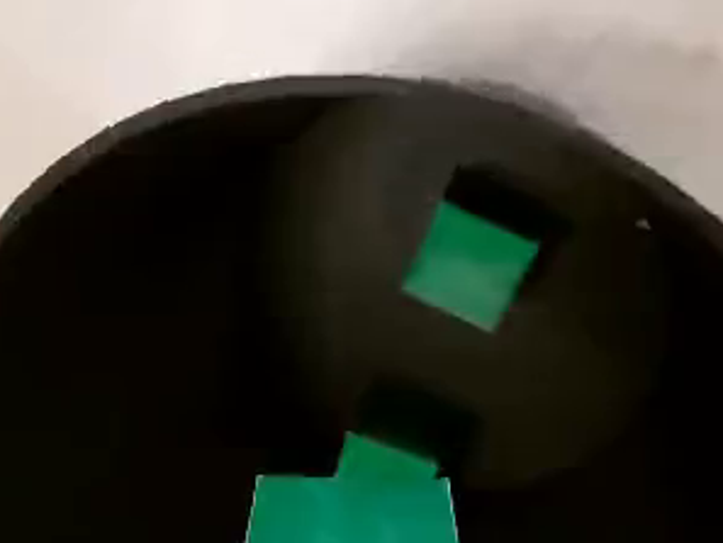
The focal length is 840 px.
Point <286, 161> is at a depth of 0.179 meters.
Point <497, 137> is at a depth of 0.170 meters.
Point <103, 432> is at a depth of 0.151 meters.
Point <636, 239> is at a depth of 0.174 meters.
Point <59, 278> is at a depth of 0.124 meters.
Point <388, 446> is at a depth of 0.169 meters.
